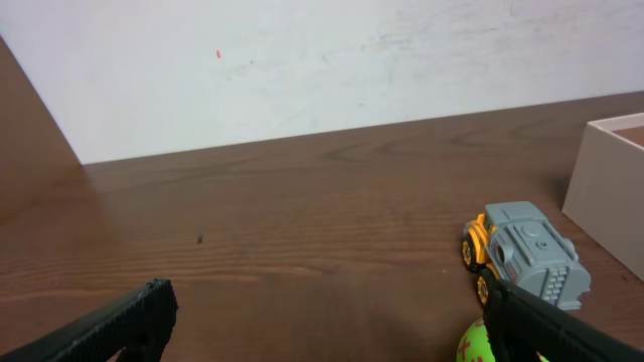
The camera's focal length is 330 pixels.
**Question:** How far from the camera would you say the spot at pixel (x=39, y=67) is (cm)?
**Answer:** Approximately 54.9 centimeters.

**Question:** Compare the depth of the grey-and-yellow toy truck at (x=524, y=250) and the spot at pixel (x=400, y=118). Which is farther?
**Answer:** My answer is the spot at pixel (x=400, y=118).

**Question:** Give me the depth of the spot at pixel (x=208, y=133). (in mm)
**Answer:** I'd say 610 millimeters.

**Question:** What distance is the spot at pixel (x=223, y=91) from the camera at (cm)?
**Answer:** I'd say 56.6 centimeters.

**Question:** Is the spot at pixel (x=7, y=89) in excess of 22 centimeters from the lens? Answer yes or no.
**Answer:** yes

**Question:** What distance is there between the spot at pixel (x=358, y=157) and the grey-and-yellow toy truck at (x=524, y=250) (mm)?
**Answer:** About 313 millimeters, straight-line.

